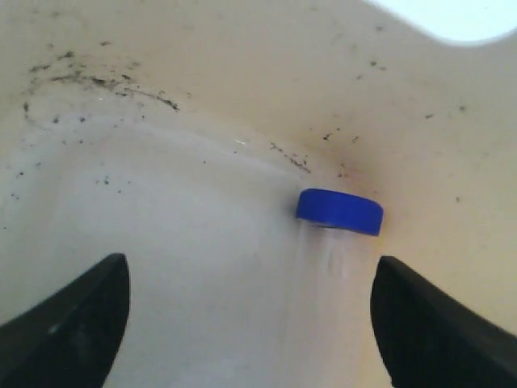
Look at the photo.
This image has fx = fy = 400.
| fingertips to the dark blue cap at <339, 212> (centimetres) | 5.0 |
